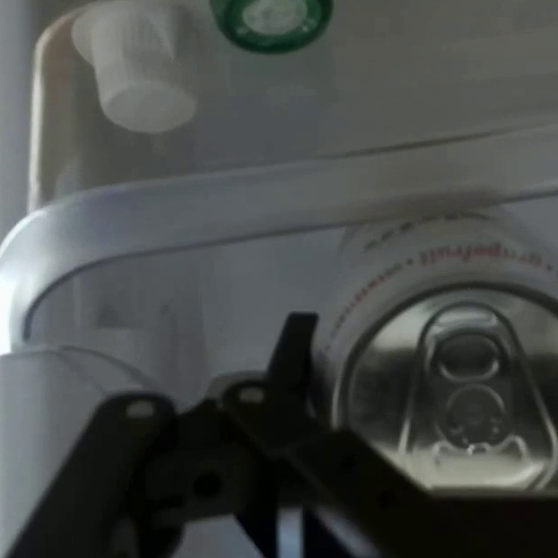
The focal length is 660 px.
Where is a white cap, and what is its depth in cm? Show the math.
Position in the image: (148, 96)
Edge pixels: (95, 70), (194, 62)
Apparent size = √((194 - 95)² + (70 - 62)²) = 99 px
True size ≈ 3.1 cm
Distance from the camera = focal length · true size / apparent size = 660 · 3.1 / 99 = 20.7 cm
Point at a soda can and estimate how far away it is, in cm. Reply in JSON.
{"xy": [471, 361], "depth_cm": 13.2}
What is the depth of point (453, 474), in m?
0.132
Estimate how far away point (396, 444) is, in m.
0.133
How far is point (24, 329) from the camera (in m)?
0.174
